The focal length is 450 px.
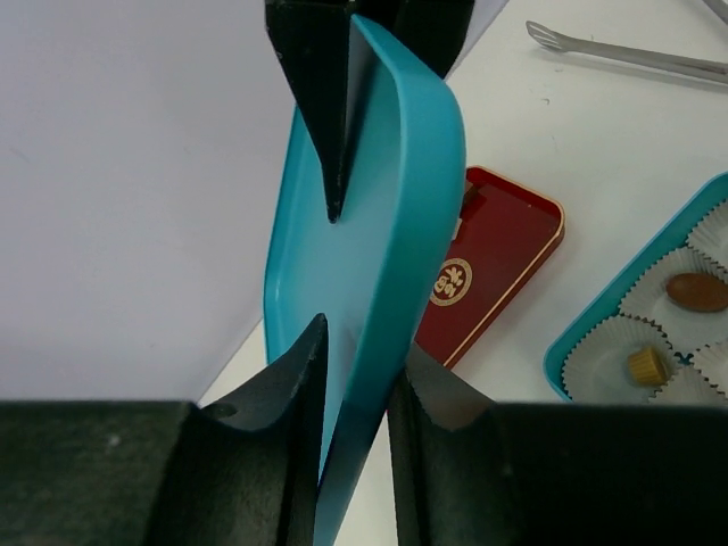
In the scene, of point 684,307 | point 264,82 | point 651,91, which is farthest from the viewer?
point 264,82

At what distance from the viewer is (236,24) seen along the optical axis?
536mm

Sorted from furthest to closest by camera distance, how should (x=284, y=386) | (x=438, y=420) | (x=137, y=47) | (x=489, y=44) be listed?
(x=489, y=44), (x=137, y=47), (x=284, y=386), (x=438, y=420)

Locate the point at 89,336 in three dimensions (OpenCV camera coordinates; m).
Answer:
(-0.404, 0.089, 0.647)

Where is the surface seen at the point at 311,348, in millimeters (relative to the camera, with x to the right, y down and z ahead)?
(-14, 18, 113)

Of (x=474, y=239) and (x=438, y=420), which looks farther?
(x=474, y=239)

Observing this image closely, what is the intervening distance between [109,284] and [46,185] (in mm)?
153

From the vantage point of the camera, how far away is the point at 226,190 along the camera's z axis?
2.052 ft

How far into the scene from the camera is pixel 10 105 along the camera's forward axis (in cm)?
48.8

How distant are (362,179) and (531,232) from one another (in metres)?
0.325

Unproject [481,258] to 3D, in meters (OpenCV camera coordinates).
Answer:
(0.119, -0.017, 0.456)

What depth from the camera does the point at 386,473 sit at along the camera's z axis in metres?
0.422

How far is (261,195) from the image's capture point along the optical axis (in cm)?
64.7

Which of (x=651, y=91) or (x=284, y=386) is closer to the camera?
(x=284, y=386)

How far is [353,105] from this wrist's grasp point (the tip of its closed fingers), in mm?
76

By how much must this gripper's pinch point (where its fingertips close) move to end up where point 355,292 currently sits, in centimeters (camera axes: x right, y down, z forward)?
(0.0, -1.3, -0.4)

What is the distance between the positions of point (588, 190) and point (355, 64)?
33.9cm

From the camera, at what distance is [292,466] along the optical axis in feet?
0.215

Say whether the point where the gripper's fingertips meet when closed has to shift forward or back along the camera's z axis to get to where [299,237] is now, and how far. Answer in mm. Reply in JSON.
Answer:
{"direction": "forward", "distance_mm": 95}

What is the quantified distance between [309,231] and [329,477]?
5.14 inches

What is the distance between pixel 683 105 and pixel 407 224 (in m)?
0.426

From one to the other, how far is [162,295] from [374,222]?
0.612m

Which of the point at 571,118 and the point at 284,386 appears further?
the point at 571,118

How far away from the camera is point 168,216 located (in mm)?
612

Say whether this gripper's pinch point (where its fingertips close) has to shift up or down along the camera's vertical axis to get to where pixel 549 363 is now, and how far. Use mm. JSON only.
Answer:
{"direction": "down", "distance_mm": 43}

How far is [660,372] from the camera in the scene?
0.290 metres

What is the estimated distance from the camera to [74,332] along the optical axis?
2.087 feet
